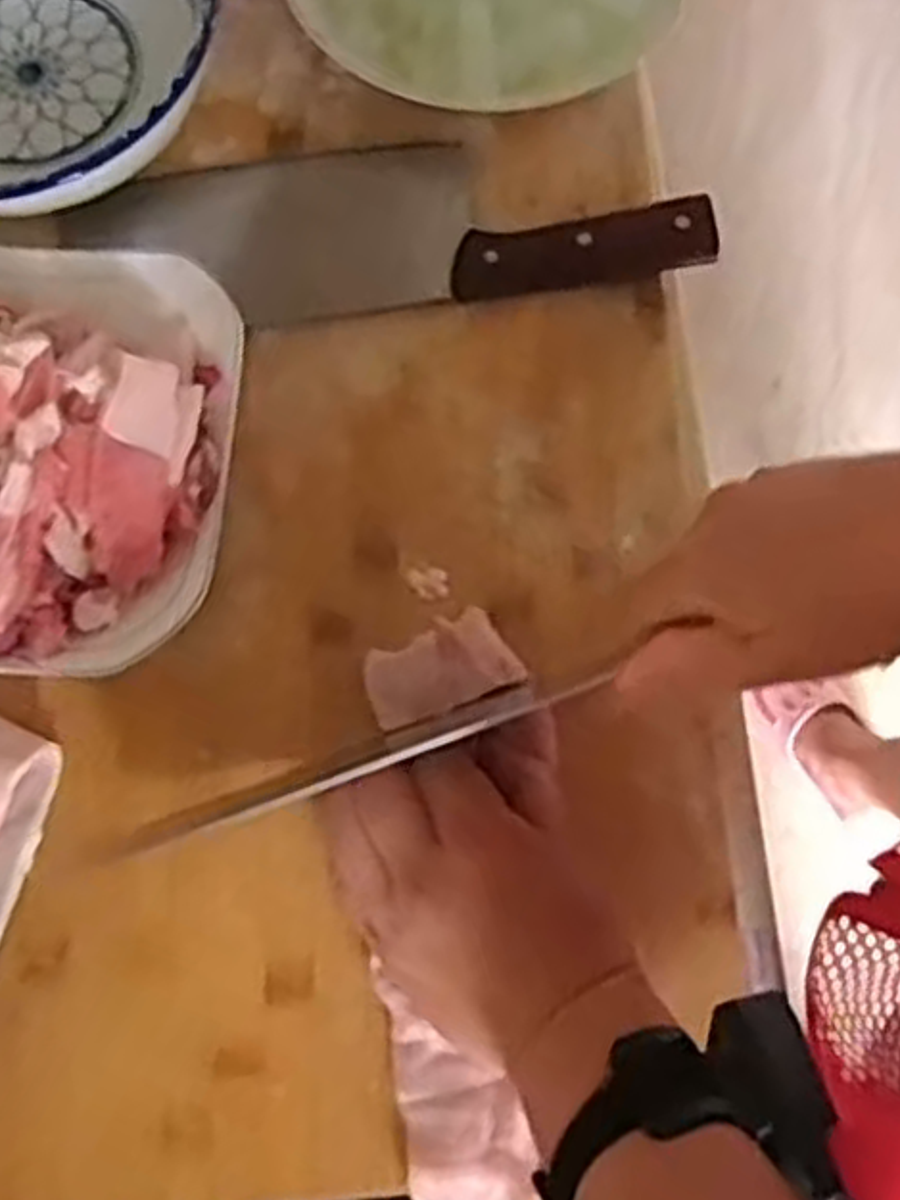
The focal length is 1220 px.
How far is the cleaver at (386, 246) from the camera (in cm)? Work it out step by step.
Edges: (60, 218), (716, 258)
Actual span ≈ 30.0 cm
Span in pixels = √((716 - 60)² + (258 - 218)²) = 657 px
Distance from the camera = focal length × actual span / span in pixels = 1220 × 30.0 / 657 = 55.7 cm
